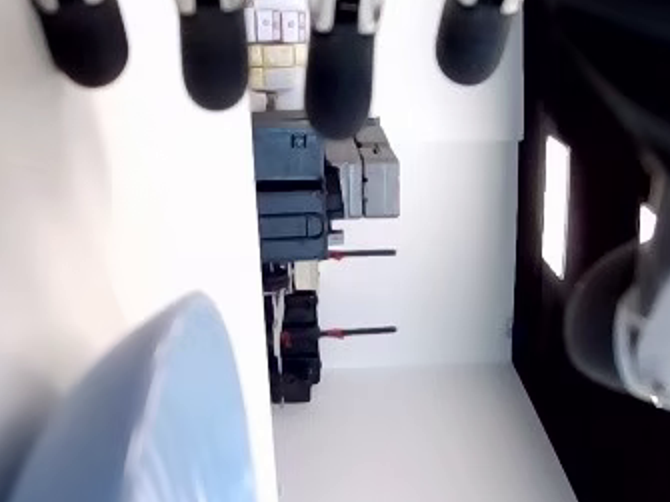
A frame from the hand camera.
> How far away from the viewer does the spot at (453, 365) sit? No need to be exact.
About 4.8 m.
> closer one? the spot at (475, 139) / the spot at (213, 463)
The spot at (213, 463) is nearer.
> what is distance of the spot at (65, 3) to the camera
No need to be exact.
It's about 0.1 m away.
